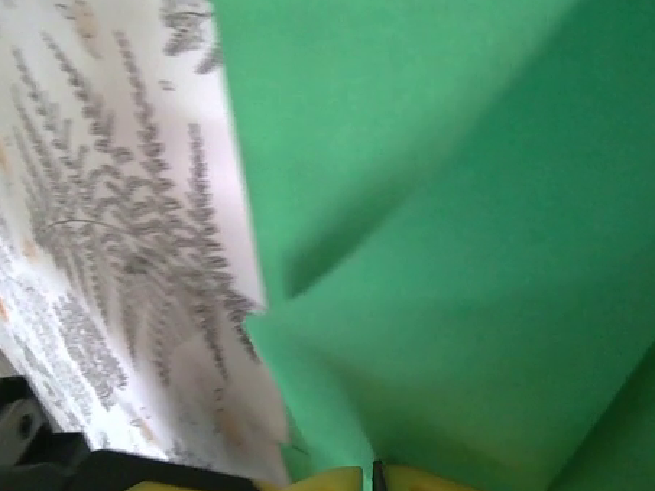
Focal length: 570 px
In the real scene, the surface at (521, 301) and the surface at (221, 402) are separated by ten centimetres, point to point.
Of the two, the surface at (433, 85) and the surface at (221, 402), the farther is the surface at (221, 402).
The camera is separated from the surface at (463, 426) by seven centimetres.
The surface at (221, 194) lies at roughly eleven centimetres from the camera.
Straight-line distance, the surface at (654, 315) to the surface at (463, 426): three centimetres.
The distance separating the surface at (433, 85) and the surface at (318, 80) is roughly two centimetres.
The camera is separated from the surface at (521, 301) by six centimetres.
